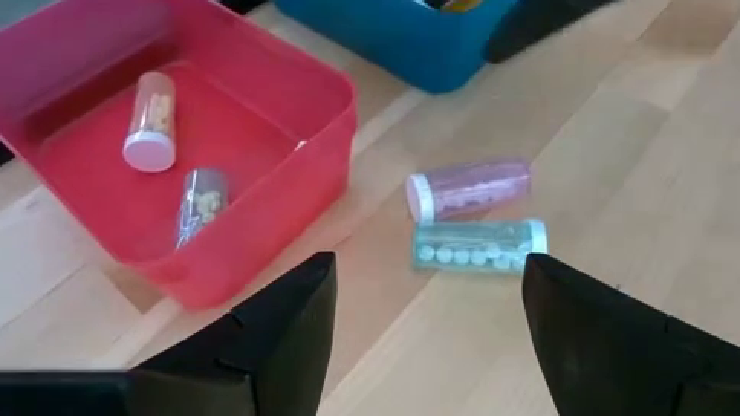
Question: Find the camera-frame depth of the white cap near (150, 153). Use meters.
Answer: Roughly 0.277 meters.

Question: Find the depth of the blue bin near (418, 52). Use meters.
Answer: Roughly 0.305 meters.

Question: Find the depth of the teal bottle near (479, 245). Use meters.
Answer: Roughly 0.243 meters.

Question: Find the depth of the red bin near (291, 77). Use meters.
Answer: Roughly 0.267 meters.

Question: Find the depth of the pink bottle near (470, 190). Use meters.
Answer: Roughly 0.257 meters.

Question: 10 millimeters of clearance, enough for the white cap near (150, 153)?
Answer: no

